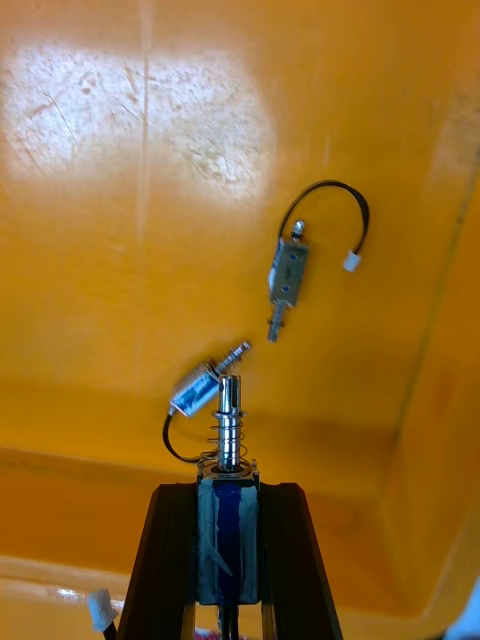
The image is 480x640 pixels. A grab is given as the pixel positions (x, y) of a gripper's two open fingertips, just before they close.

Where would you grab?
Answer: [[331, 226], [368, 282]]

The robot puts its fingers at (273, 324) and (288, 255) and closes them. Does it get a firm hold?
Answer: No

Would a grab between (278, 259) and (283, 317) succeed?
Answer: No

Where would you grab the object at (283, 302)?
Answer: [[245, 283], [317, 297]]

